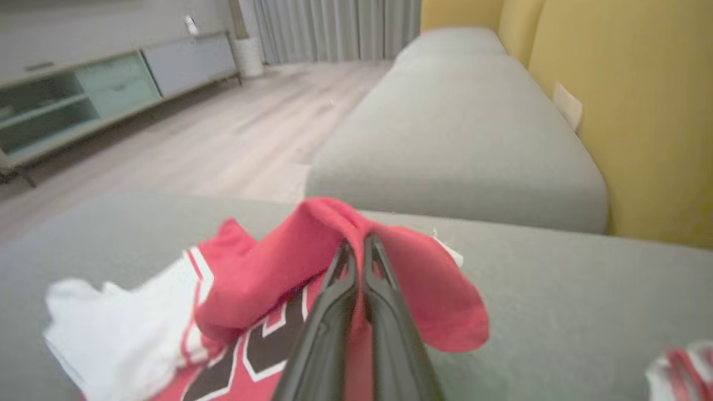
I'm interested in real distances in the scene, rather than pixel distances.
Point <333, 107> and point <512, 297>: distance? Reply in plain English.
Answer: approx 1.94 meters
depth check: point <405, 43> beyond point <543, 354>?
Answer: yes
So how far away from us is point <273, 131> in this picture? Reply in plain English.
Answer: Approximately 1.67 meters.
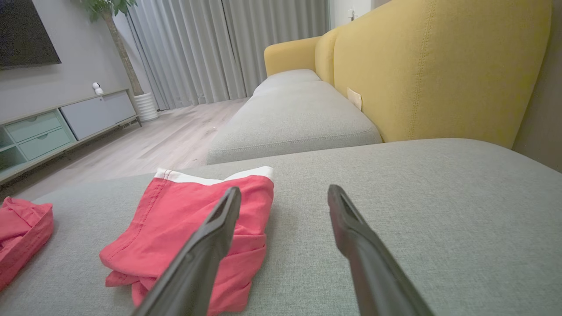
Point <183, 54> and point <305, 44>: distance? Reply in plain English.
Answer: approx 2.09 meters
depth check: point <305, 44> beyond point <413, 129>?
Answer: yes
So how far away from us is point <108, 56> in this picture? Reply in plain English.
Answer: Approximately 2.84 meters.
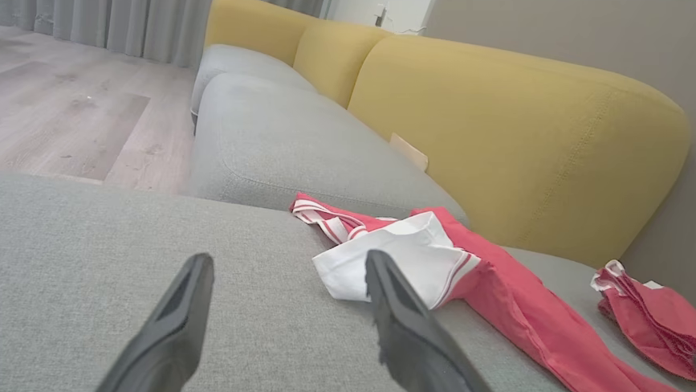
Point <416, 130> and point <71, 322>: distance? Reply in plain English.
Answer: approx 1.12 meters
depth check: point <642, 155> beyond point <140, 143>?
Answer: no
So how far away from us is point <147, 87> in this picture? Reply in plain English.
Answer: Approximately 2.37 meters.
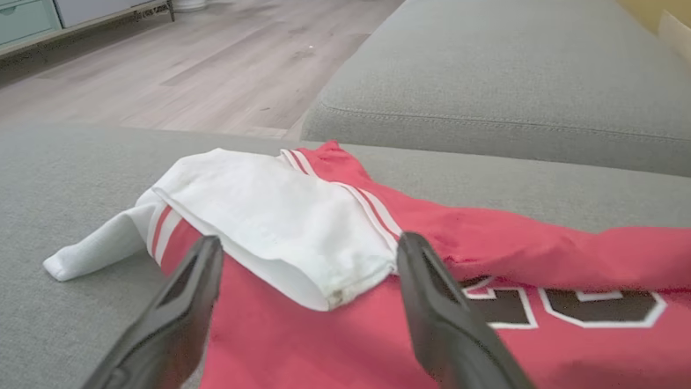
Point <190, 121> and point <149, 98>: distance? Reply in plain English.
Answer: approx 0.34 meters
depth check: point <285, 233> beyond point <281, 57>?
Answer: no
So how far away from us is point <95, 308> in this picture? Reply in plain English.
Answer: Approximately 0.24 meters.
